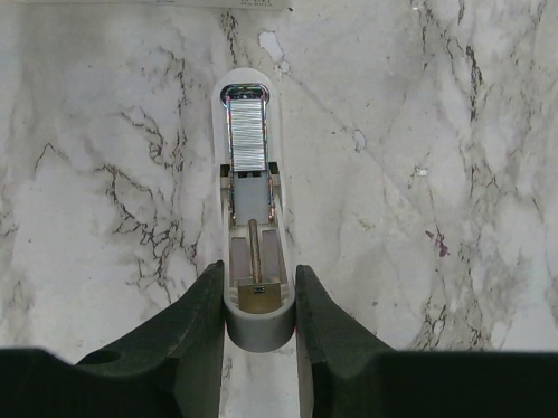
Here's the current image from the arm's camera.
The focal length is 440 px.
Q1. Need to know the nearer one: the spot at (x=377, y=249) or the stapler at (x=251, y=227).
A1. stapler at (x=251, y=227)

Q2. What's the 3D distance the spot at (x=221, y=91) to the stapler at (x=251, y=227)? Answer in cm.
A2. 5.6

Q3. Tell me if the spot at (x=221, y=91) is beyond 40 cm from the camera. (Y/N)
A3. N.

